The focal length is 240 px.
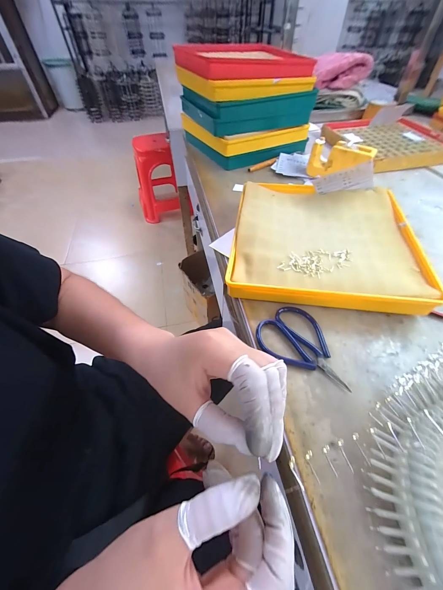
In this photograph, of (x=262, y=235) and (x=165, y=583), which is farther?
(x=262, y=235)

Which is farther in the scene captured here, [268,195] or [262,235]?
[268,195]

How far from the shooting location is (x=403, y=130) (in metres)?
0.743

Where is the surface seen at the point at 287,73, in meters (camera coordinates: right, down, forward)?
(0.149, -0.504, 0.546)

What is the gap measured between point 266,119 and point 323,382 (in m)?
0.598

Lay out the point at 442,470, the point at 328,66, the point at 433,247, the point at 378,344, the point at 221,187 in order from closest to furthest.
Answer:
the point at 442,470 → the point at 378,344 → the point at 433,247 → the point at 221,187 → the point at 328,66

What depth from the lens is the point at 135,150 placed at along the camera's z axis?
157.1cm

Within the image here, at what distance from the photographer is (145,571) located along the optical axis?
0.119 m

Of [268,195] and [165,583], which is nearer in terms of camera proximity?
[165,583]

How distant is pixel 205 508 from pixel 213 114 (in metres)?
0.661

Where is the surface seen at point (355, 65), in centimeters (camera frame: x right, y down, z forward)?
(47.1, -80.7, 84.2)

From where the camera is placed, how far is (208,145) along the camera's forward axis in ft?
2.031

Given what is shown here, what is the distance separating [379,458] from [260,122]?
2.177ft

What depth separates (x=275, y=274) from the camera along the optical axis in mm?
346

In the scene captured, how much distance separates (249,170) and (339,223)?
30.3cm

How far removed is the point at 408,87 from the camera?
2.885 ft

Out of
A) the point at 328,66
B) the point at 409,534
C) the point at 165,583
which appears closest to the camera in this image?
the point at 165,583

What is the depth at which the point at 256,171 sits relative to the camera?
600mm

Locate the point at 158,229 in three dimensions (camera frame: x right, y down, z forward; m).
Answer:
(-0.447, -0.465, 1.686)

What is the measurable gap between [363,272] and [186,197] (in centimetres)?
82.6

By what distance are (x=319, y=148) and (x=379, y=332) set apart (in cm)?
45.3

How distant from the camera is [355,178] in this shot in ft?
1.422

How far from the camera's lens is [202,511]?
0.126 meters
